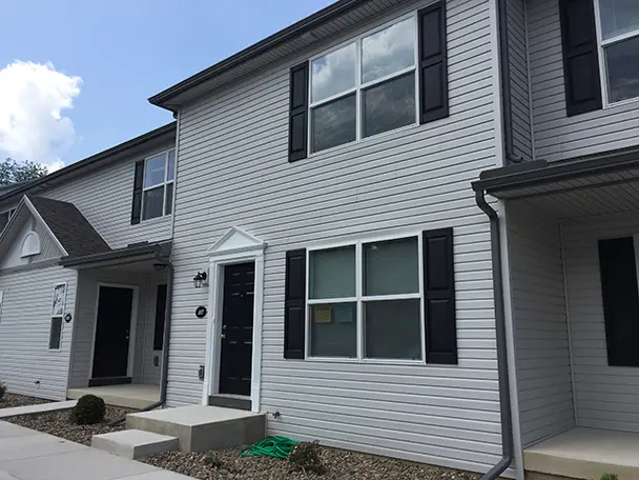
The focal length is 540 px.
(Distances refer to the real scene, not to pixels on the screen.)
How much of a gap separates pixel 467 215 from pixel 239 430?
379cm

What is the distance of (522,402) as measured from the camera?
4996mm

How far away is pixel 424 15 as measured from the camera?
626cm

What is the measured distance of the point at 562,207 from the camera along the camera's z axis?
18.0 feet

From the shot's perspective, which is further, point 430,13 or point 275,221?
point 275,221

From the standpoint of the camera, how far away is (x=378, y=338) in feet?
20.0

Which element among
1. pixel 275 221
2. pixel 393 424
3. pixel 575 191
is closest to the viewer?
pixel 575 191

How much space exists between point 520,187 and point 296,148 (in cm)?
337

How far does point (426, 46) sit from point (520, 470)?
4.49 meters

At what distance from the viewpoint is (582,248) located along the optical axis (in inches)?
232

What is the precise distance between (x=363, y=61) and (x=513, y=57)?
6.00 feet

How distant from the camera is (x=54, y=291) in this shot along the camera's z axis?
37.3 feet

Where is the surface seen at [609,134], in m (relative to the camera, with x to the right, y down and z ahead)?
(2.95, -1.08, 5.52)

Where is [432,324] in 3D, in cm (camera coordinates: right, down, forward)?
(116, 87, 557)

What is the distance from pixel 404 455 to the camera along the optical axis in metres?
5.58

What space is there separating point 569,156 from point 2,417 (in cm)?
893

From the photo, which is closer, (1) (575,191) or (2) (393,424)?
(1) (575,191)

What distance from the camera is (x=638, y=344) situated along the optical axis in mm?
5418

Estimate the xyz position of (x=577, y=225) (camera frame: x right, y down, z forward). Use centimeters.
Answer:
(283, -16, 594)

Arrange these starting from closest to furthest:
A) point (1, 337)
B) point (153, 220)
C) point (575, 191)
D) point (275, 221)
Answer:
point (575, 191), point (275, 221), point (153, 220), point (1, 337)

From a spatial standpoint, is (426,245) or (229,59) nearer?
(426,245)

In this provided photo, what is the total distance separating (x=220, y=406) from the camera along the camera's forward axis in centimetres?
767

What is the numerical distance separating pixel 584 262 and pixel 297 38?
4.56 metres
